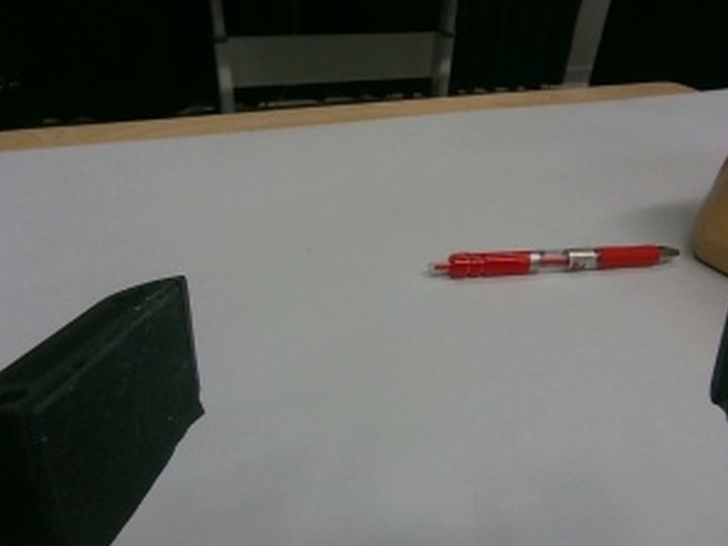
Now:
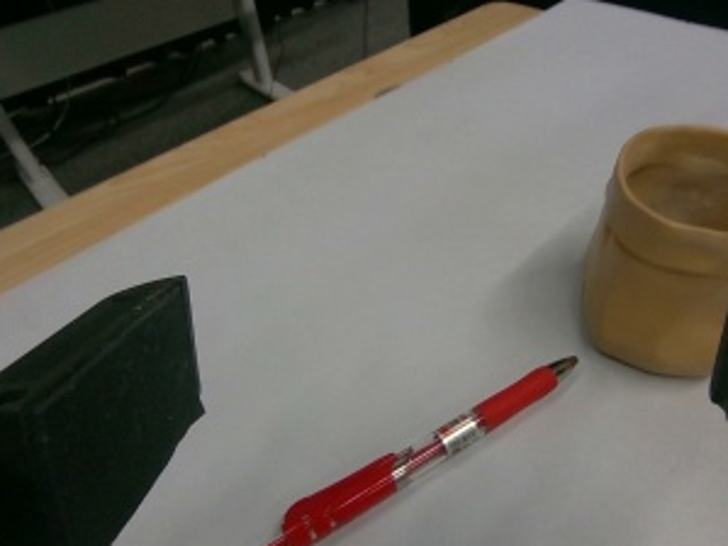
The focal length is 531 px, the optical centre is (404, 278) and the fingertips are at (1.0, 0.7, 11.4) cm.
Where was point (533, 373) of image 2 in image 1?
[643, 247]
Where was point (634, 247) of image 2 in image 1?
out of view
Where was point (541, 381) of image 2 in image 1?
[648, 253]
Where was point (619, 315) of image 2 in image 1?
[719, 220]
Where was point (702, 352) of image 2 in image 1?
out of view
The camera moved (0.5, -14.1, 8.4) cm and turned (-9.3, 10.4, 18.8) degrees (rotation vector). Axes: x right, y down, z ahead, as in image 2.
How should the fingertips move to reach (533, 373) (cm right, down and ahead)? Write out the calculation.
Same point in image 1: (643, 247)
Lens distortion: small
Corrected for the turn = (643, 247) rotated by (9.3, -10.4, -18.8) degrees = (507, 106)
Shift in y = 106 − 373 = -267 px
Pixels from centre = 106 − 278 = -172 px
Depth = (focal length × move down − pixels from centre × move ahead) ÷ shift = (531 × (-14.1) − (-172) × 8.4) ÷ (-267) = (-7487.1 − (-1444.8)) ÷ (-267) = -6042.3 ÷ (-267) = 22.6 cm
Right of the camera = (x − centre x) × depth ÷ focal length = (533 − 404) × 22.6 ÷ 531 = 5.5 cm
Down from the camera = (y − centre y) × depth ÷ focal length = (373 − 278) × 22.6 ÷ 531 = 4.0 cm
Offset = (right, down, depth) − fingertips = (5.5, 4.0, 22.6) − (1.0, 0.7, 11.4) = (4.5, 3.3, 11.2) cm
Would the fingertips close on that exact spot? no
